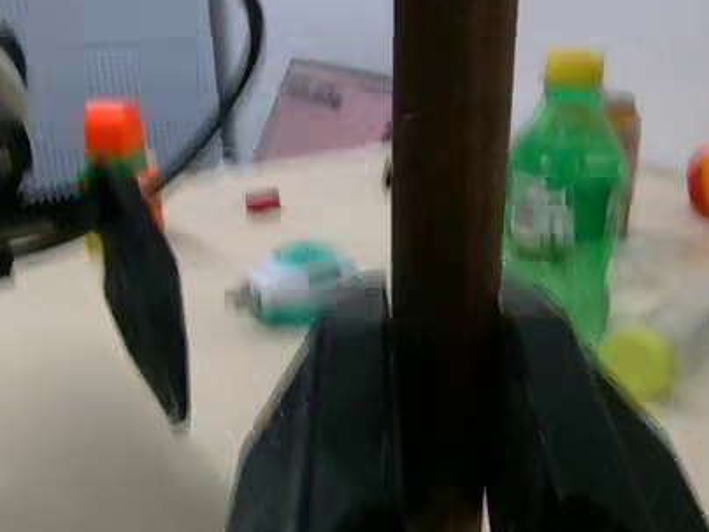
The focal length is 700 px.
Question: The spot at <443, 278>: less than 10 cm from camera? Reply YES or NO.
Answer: YES.

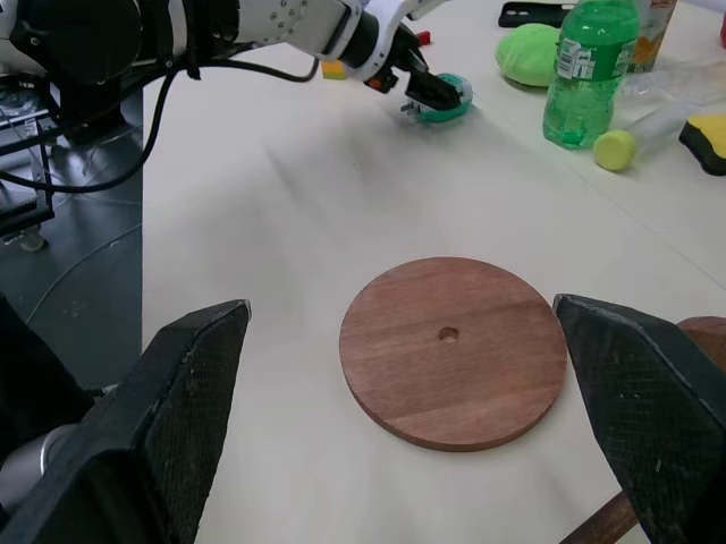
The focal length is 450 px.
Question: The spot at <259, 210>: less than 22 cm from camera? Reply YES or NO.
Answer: NO.

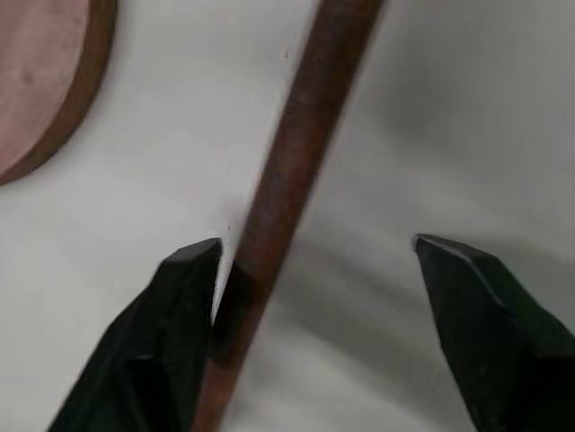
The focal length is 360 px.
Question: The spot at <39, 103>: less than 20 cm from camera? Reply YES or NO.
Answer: YES.

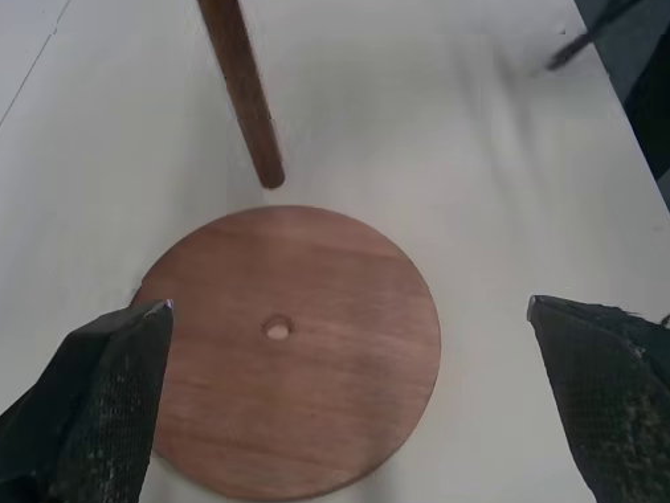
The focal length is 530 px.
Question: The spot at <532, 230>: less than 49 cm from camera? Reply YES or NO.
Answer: YES.

